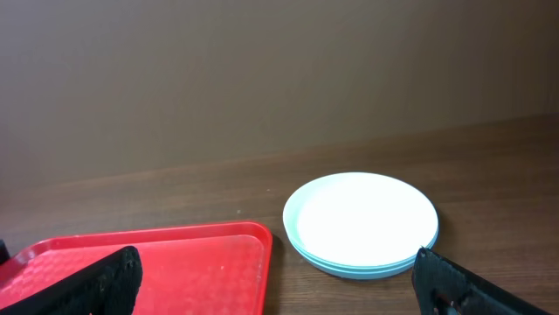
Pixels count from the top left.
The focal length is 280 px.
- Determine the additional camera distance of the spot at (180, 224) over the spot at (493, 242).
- 14.2cm
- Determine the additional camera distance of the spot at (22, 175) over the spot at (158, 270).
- 35.4cm
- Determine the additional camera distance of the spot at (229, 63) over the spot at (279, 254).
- 21.3cm
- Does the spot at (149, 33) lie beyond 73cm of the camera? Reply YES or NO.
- NO
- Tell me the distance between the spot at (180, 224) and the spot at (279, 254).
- 18.4cm
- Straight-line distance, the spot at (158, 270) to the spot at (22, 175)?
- 61.7cm
